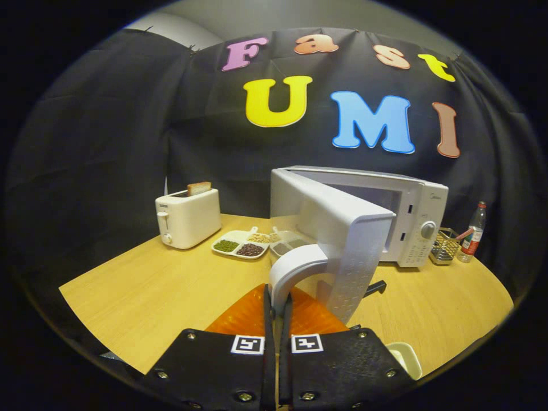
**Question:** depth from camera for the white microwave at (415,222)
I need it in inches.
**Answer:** 12.4

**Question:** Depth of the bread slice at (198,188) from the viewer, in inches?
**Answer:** 20.5

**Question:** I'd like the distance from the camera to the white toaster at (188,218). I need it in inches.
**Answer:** 18.2

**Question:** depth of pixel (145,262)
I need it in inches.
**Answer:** 15.1

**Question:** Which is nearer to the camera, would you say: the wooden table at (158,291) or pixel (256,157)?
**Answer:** wooden table at (158,291)

